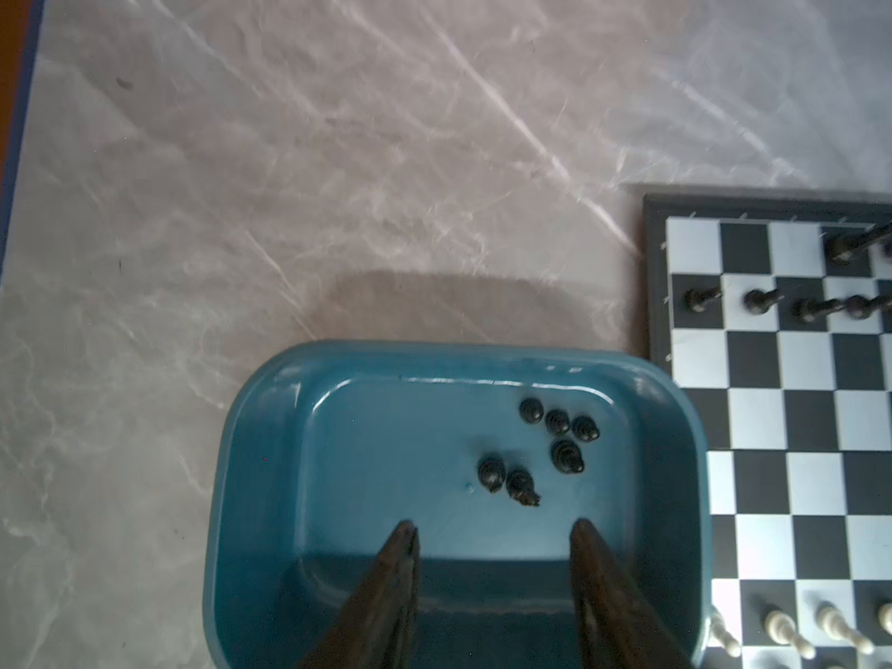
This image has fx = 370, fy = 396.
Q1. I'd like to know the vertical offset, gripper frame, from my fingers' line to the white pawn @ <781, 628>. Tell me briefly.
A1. Jog 15.6 cm down.

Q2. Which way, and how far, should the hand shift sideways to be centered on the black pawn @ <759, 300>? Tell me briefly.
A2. Just about 17.5 cm to the right.

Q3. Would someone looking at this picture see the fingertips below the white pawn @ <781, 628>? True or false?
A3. False.

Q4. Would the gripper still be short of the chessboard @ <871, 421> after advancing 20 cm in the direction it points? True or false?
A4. False.

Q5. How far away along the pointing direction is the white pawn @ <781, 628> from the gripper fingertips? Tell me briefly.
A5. Something like 5.8 cm.

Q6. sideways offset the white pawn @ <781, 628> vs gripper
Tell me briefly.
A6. Approximately 16.9 cm to the right.

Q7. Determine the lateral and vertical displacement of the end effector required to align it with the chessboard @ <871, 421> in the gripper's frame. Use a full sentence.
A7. Move the gripper 24.7 cm to the right and 7.2 cm down.

